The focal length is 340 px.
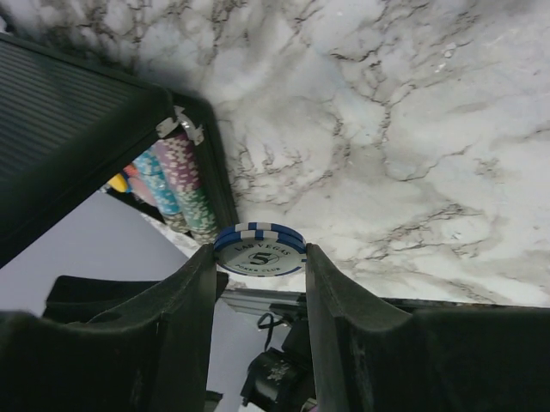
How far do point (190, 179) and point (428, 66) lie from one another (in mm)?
219

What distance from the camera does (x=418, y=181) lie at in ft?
0.750

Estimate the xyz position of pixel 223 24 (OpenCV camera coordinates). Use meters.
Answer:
(-0.035, -0.119, 0.217)

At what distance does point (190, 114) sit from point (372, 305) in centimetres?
22.6

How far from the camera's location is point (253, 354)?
78.4cm

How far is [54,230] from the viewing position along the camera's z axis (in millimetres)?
590

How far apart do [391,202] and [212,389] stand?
0.645m

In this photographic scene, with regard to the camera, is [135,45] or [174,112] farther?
[135,45]

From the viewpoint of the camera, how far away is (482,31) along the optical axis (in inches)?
5.82

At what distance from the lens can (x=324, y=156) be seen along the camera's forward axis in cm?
25.8

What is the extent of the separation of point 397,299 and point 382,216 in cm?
13.5

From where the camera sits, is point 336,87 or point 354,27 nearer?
point 354,27

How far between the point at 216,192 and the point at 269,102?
0.122 m

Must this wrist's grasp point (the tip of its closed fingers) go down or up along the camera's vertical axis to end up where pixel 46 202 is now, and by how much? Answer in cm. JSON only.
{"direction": "up", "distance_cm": 2.2}

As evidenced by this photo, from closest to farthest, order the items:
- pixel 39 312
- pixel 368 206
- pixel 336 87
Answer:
pixel 336 87, pixel 368 206, pixel 39 312

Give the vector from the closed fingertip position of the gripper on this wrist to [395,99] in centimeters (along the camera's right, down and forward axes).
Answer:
(7.4, -8.2, 4.5)

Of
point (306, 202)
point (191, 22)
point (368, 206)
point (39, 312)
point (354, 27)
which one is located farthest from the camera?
point (39, 312)

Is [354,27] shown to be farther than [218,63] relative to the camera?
No

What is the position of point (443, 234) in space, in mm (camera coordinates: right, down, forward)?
(126, 20, 254)

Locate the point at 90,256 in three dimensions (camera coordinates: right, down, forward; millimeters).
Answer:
(-343, 89, 615)

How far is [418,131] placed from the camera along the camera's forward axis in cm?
20.1

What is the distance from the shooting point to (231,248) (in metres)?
0.137

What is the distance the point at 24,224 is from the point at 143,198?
26.8 centimetres

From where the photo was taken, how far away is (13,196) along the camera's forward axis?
0.560 ft

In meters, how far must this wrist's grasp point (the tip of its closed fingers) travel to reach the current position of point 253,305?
0.560

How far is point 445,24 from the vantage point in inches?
6.03

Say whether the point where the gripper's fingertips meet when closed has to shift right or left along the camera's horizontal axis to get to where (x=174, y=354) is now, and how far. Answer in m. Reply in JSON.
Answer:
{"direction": "left", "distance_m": 0.020}
